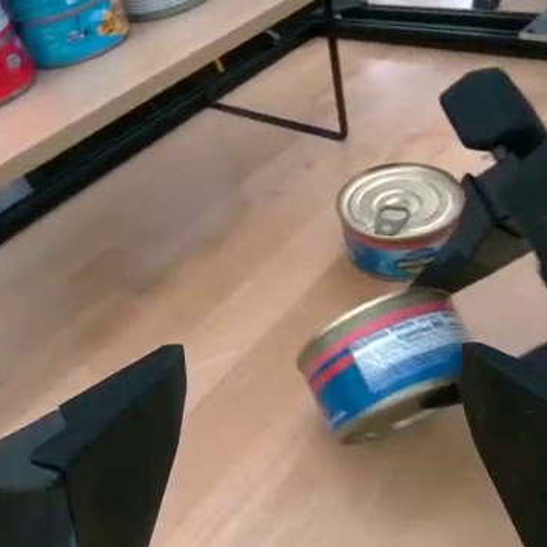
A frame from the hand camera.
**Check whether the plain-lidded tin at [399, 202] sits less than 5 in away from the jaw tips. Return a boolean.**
False

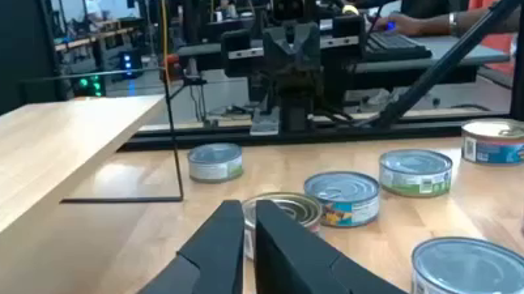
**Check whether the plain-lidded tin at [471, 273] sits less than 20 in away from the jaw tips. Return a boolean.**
True

